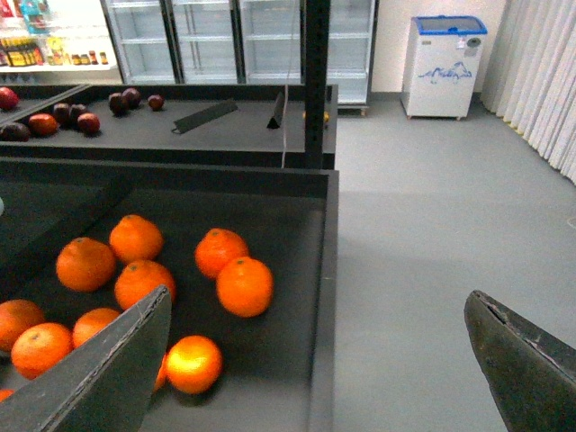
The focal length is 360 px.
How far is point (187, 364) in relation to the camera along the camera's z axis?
472mm

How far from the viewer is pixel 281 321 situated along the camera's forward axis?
603mm

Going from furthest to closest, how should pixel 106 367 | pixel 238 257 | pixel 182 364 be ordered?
1. pixel 238 257
2. pixel 182 364
3. pixel 106 367

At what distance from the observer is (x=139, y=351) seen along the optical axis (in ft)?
0.267

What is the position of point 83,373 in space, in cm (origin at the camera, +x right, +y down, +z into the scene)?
(-3.9, 2.9, 6.7)

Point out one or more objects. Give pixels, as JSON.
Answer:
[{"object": "chest freezer", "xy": [443, 67]}]

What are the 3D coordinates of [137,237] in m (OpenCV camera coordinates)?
(-0.294, 0.033, 0.694)

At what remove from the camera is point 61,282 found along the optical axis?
0.695m

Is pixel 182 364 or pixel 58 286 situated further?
pixel 58 286

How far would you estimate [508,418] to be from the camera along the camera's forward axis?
3.29 inches

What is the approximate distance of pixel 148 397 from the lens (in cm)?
8.8

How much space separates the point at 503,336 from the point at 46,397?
0.095 m

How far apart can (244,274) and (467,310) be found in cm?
49.6

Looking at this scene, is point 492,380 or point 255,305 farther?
point 255,305

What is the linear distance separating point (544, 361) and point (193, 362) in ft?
1.536

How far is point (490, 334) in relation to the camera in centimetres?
8.9

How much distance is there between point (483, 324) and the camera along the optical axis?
91 millimetres
